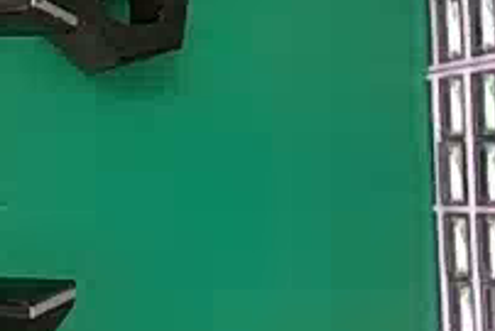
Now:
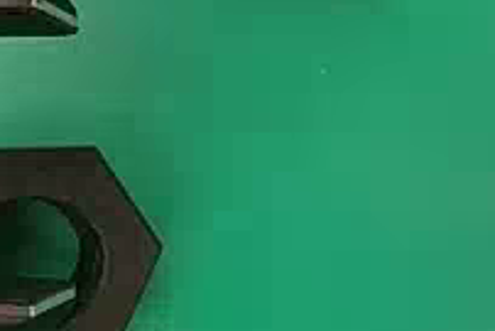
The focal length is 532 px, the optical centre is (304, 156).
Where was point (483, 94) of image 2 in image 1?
out of view
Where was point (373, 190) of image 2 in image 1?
out of view
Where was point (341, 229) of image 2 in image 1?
out of view
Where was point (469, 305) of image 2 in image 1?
[366, 34]
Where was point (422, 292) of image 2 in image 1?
[335, 26]
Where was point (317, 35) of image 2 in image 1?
out of view
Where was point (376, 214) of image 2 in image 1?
out of view
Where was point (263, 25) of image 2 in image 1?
out of view
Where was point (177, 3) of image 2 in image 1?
out of view
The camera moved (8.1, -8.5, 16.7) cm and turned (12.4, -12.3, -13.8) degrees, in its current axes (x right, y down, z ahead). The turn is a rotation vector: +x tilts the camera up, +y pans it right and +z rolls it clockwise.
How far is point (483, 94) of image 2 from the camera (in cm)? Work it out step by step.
In image 1: out of view, so can't triangulate
Depth by eye: about 41.1 cm
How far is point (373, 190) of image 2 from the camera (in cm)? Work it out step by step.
In image 1: out of view, so can't triangulate
Depth by eye: about 34.4 cm
